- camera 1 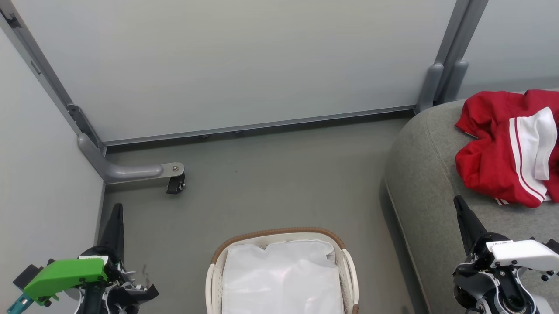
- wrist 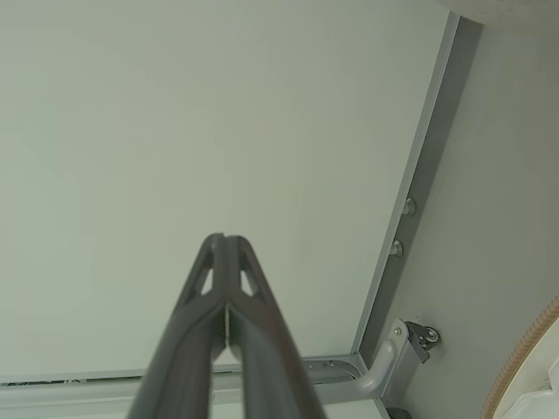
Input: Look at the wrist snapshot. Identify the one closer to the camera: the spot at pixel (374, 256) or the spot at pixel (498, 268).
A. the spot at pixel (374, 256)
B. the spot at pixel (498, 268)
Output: B.
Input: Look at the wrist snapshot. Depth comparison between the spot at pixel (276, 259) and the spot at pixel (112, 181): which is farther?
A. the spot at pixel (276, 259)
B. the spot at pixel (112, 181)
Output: A.
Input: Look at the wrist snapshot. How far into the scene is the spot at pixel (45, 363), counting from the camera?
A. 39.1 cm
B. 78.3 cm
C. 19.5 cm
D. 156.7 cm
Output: B.
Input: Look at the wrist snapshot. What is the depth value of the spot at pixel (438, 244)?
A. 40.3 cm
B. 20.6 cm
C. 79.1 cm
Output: C.
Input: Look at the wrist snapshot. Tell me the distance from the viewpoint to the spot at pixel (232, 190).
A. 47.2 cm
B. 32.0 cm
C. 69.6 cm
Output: C.
